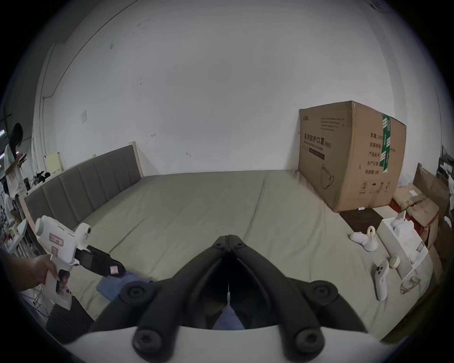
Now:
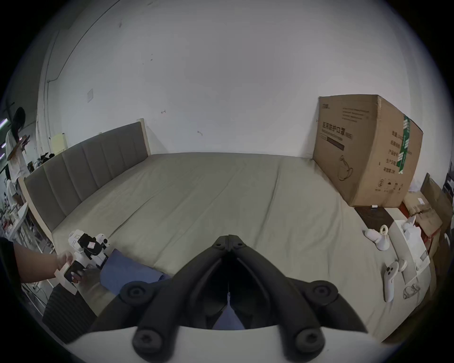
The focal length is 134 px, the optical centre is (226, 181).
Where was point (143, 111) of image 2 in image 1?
[134, 134]
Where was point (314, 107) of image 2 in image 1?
[295, 120]
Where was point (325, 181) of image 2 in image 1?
[310, 191]
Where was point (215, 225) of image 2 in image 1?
[201, 240]
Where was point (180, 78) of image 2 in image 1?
[168, 102]
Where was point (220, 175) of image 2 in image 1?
[208, 193]
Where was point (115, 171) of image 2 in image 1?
[110, 192]
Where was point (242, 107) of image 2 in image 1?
[226, 127]
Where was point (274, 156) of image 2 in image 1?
[260, 171]
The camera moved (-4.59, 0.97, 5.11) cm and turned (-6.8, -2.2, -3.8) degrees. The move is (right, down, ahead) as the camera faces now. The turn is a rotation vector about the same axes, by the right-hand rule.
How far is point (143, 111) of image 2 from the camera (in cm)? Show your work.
Match in image 1: (134, 134)
Lens distortion: too large to triangulate
Estimated depth: about 101.8 cm
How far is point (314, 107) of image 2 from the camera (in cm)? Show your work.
Match in image 1: (295, 120)
Lens distortion: too large to triangulate
Estimated depth: about 75.4 cm
